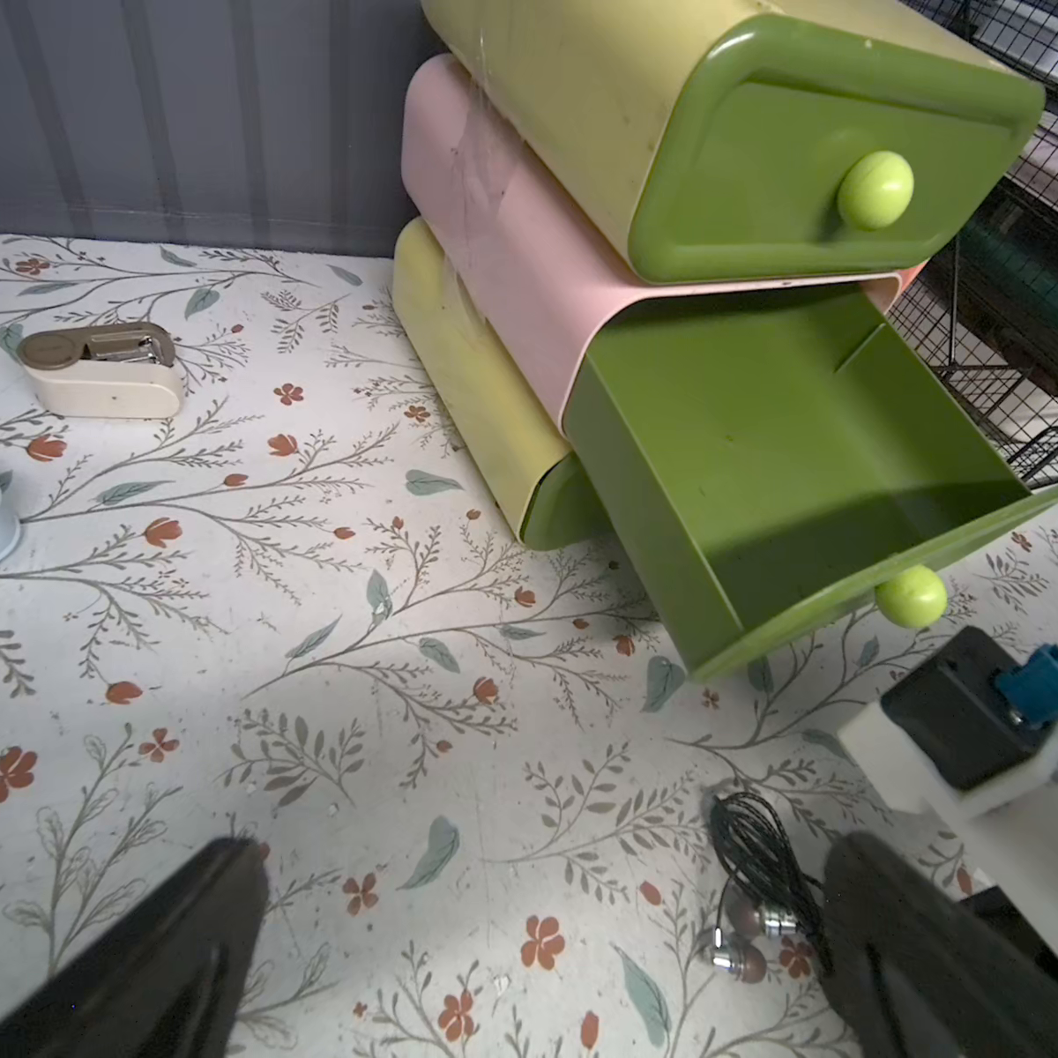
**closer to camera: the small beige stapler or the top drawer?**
the top drawer

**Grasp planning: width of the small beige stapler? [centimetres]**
approximately 4.6 centimeters

